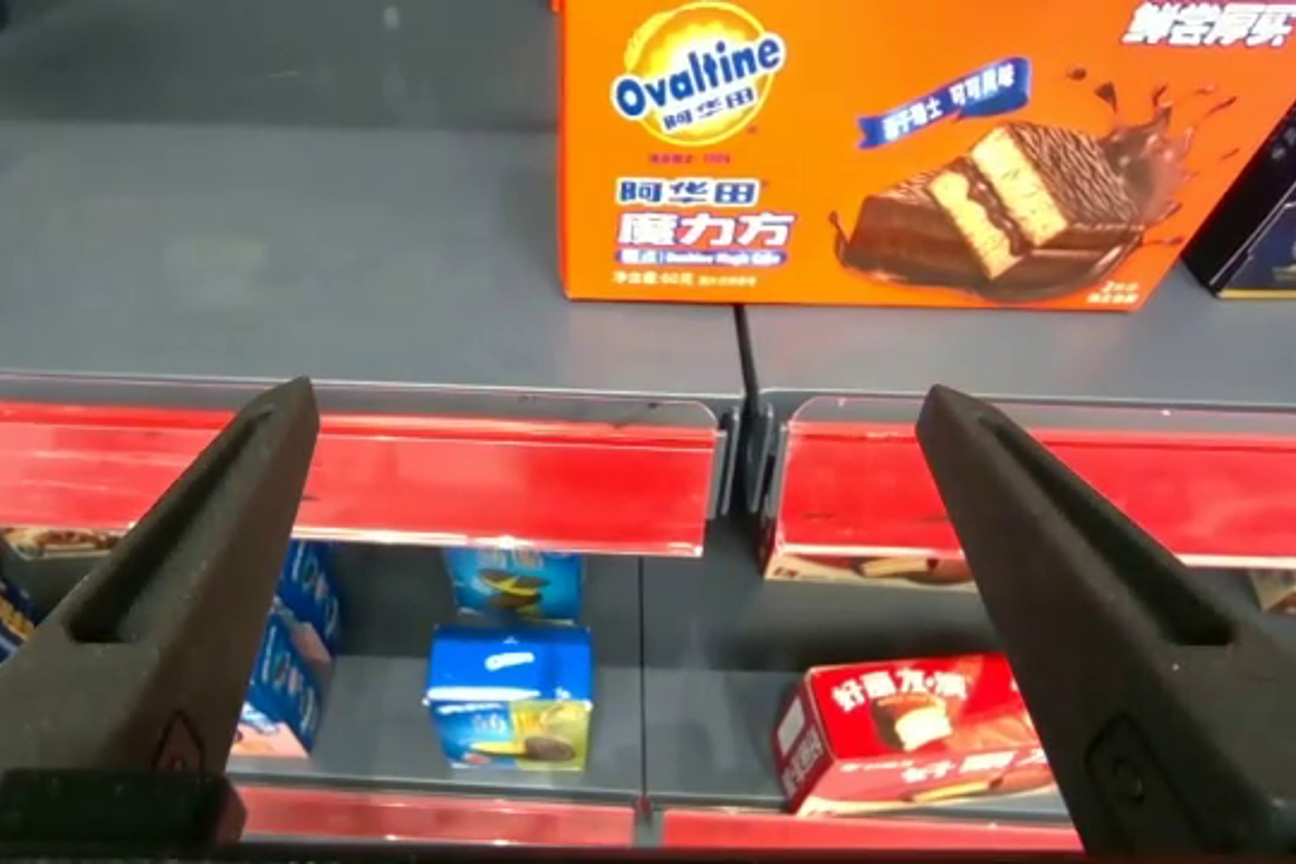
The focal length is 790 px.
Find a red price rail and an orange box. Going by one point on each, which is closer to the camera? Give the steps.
Red price rail: at (500, 469), depth: about 23.3 cm
Orange box: at (896, 145), depth: about 20.8 cm
Compare the depths: 20.8 < 23.3
Closer: orange box
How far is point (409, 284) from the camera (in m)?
0.258
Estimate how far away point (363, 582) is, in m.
0.648
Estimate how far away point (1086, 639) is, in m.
0.085
